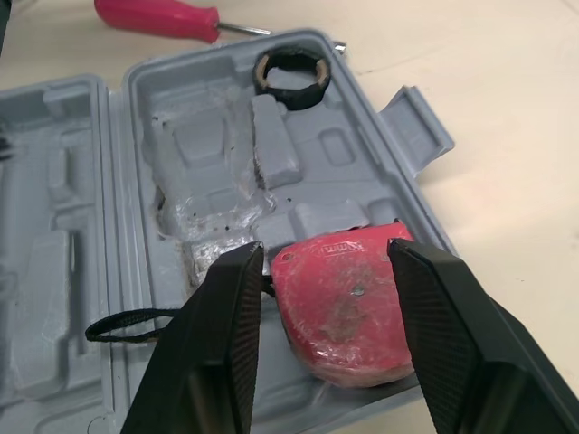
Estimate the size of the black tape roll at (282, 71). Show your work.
Real size ≈ 4.4 cm
Opposite edges: (258, 58), (324, 93)
Size in the image = √((324 − 258)² + (93 − 58)²) = 75 px
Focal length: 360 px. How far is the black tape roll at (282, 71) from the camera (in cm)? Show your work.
Depth = focal length × real size / size in the image = 360 × 4.4 / 75 = 21.1 cm
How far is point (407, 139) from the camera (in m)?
0.171
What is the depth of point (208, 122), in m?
0.197
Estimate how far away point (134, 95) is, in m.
0.195
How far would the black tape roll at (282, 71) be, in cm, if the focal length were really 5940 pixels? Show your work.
Depth = focal length × real size / size in the image = 5940 × 4.4 / 75 = 348.5 cm
